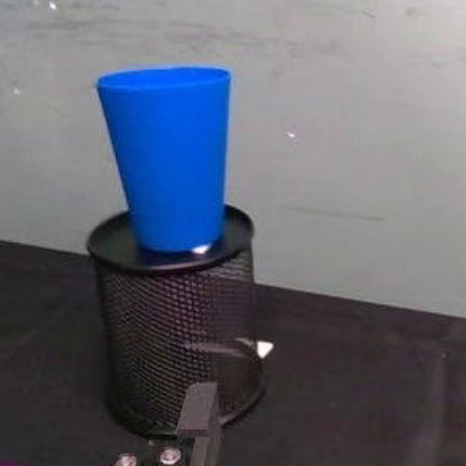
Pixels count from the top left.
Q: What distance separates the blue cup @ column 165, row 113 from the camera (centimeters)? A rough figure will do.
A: 27 cm
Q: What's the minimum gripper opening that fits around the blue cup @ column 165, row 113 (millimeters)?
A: 51 mm
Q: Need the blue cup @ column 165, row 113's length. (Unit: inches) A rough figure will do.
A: 4 in
